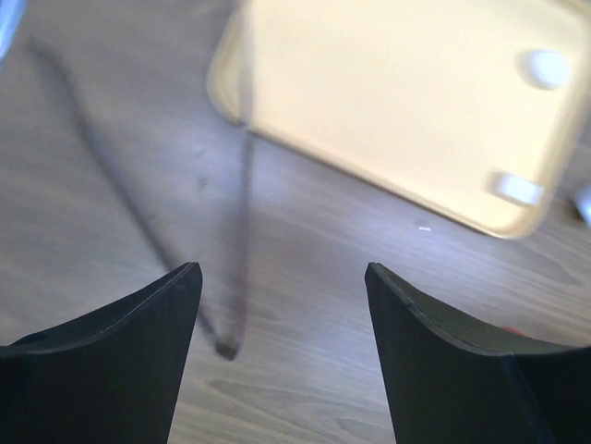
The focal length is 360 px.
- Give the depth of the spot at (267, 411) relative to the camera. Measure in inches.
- 12.4 in
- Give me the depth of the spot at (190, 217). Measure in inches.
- 11.7 in
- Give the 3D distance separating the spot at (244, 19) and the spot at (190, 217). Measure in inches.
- 6.5 in
